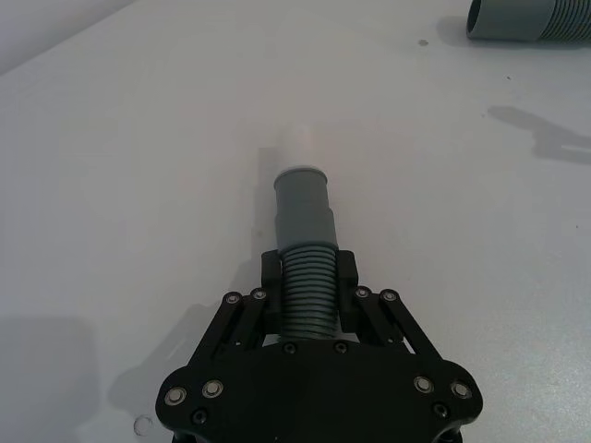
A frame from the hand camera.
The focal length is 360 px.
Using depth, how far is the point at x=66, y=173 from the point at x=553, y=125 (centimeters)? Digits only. 26.9
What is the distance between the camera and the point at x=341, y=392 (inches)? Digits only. 4.1
